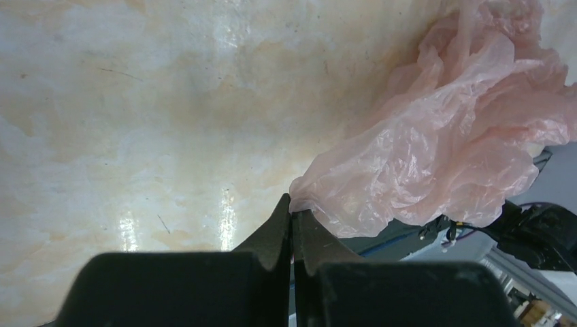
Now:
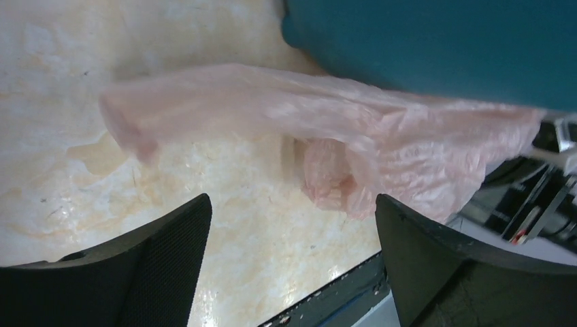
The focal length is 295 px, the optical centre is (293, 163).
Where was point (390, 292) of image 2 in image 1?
[436, 240]
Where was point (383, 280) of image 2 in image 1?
[432, 226]
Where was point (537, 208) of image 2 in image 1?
out of view
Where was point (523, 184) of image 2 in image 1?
out of view
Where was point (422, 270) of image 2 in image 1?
on the gripper
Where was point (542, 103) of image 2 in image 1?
moved
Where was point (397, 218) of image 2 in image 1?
on the gripper
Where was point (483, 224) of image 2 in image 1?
out of view
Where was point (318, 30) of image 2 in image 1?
out of view
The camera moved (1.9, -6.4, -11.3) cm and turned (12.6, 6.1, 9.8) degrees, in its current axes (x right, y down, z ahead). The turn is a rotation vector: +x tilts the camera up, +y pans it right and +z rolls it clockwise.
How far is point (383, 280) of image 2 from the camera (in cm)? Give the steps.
In image 1: (432, 226)
Lens distortion: small
With the camera's turn undone = (432, 226) rotated by (-12.6, -6.1, -9.8) degrees = (417, 270)
Disparity in x = 417 − 383 = 34 px
Pixels from centre = 417 − 293 = 124 px
Depth = (focal length × move right − pixels from centre × move ahead) / disparity = (295 × 1.9 − 124 × (-11.3)) / 34 = (560.5 − (-1401.2)) / 34 = 1961.7 / 34 = 57.7 cm
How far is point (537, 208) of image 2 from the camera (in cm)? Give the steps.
In image 1: out of view, so can't triangulate
Depth ≈ 32.9 cm
